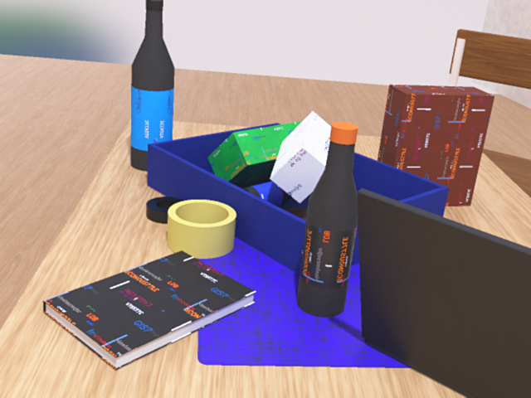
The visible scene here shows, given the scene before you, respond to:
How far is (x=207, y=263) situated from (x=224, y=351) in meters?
0.201

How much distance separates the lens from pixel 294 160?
0.958 metres

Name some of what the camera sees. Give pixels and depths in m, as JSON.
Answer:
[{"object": "box", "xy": [437, 135], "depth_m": 1.104}]

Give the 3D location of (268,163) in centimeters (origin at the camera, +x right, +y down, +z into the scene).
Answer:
(0.5, -6.0, 112.2)

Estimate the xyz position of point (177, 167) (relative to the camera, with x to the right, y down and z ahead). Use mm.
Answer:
(-142, -51, 1054)

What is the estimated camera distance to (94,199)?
1.063m

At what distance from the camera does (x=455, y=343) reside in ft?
2.111

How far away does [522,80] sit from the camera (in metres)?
2.159

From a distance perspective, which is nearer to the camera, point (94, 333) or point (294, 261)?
point (94, 333)

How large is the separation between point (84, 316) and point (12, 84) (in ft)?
13.429

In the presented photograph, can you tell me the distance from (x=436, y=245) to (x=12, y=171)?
2.712 m

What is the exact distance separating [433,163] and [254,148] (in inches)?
12.17

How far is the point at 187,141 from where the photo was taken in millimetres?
1152

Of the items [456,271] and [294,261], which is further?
[294,261]

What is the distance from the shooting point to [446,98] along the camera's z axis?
1.080 meters

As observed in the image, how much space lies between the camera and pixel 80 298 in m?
0.752

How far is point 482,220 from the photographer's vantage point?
1.122 metres

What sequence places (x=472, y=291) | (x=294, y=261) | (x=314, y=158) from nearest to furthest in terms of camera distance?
1. (x=472, y=291)
2. (x=294, y=261)
3. (x=314, y=158)
